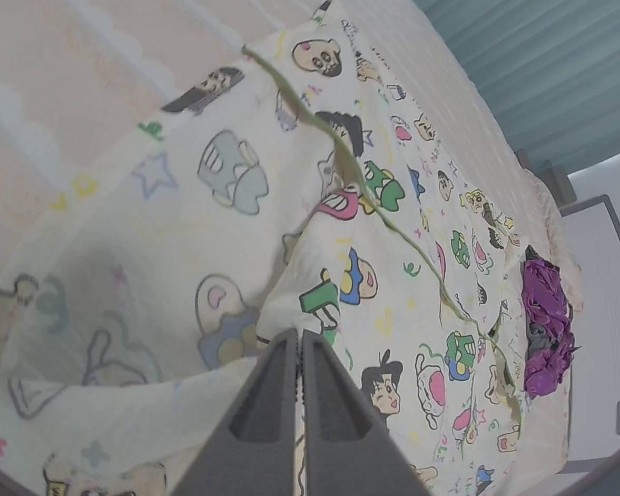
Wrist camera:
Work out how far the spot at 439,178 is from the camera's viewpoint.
329 mm
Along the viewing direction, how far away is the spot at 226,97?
147 mm
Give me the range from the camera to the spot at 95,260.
90 mm
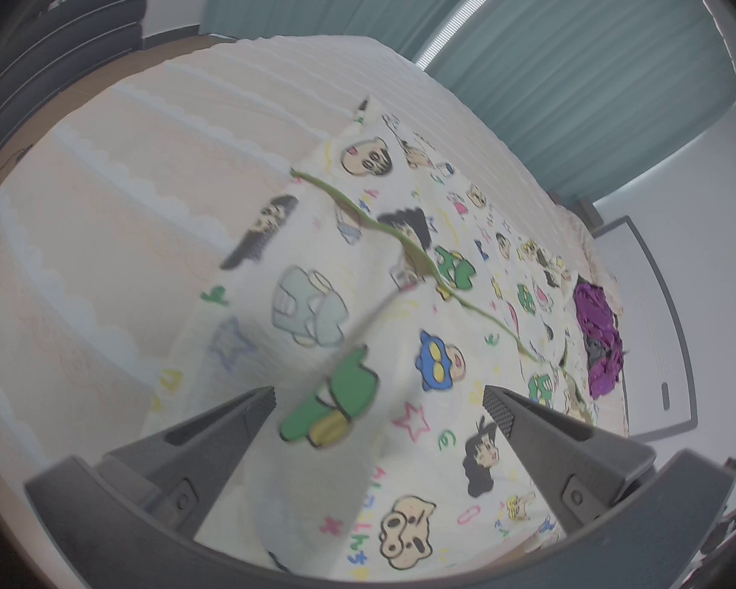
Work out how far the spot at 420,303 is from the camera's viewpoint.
155 mm
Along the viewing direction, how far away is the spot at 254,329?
101 mm
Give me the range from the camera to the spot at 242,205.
124 mm
